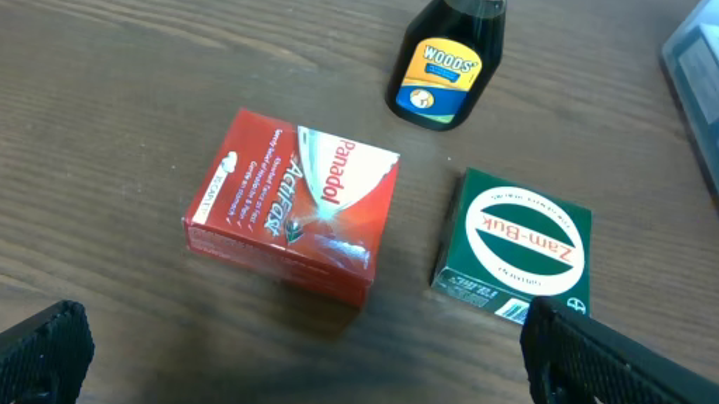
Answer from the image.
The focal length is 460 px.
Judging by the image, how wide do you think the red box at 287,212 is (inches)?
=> 3.2 inches
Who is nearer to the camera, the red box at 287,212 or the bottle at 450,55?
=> the red box
